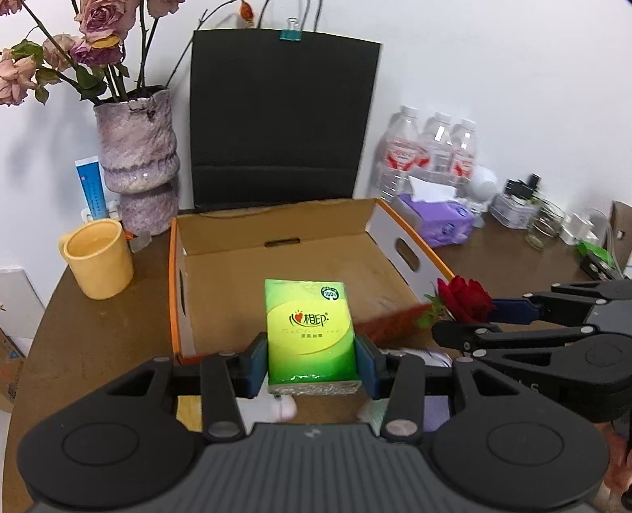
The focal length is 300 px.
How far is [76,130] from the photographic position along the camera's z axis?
404 millimetres

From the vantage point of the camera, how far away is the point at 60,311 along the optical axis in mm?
314

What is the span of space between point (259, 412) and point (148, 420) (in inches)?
7.82

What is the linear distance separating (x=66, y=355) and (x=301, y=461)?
15.32 inches

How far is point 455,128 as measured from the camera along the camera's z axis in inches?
21.47

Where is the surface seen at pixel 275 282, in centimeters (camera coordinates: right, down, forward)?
(-2.2, 1.4, 16.7)

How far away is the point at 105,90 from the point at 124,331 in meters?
0.33

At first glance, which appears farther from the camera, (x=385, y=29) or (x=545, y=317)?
(x=385, y=29)

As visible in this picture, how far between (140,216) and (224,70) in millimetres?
268

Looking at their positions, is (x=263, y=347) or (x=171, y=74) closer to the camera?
(x=263, y=347)

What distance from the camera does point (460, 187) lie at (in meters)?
0.59

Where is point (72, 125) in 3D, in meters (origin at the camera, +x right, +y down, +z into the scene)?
(-0.460, -0.255, 0.396)

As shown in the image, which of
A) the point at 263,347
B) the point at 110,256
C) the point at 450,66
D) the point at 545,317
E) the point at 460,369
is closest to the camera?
the point at 460,369

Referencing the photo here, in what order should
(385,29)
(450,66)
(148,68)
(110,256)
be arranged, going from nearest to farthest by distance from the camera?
(110,256) < (148,68) < (385,29) < (450,66)

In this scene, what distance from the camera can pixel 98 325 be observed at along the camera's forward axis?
314 millimetres

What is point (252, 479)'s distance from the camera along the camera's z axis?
0.141ft

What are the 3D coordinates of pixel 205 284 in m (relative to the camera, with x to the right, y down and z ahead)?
(-0.150, 0.038, 0.394)

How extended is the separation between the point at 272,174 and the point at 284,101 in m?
0.11

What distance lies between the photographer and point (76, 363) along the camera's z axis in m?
0.27

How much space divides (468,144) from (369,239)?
29.7cm

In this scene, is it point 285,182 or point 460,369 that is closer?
point 460,369

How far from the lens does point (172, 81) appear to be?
0.40 meters

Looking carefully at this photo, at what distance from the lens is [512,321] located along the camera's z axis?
0.572ft
